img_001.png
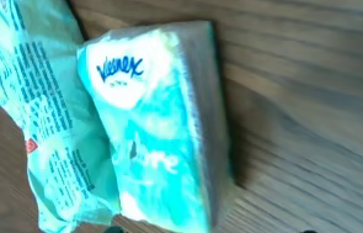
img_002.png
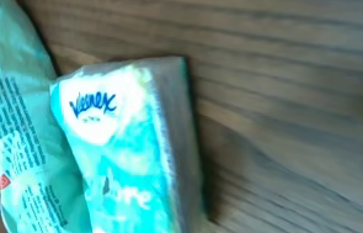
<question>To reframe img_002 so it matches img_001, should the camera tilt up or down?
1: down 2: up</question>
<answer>1: down</answer>
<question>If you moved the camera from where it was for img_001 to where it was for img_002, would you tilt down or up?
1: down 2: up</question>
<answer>2: up</answer>
